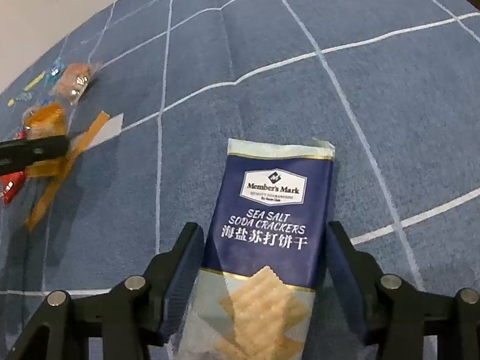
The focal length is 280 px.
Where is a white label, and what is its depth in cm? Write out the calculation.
Pixel: (267, 187)
Edge pixels: (243, 181), (304, 193)
Span in pixels = √((304 − 243)² + (193 − 181)²) = 62 px
Actual span ≈ 2.7 cm
Distance = focal length × actual span / span in pixels = 280 × 2.7 / 62 = 12.2 cm
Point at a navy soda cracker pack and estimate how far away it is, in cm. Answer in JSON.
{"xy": [247, 321], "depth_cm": 9.4}
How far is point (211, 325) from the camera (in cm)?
9.5
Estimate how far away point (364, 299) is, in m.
0.068
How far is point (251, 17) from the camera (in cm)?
23.7
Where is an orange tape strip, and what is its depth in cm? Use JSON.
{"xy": [39, 209], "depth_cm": 19.6}
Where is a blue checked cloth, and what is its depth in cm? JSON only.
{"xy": [467, 177], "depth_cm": 11.6}
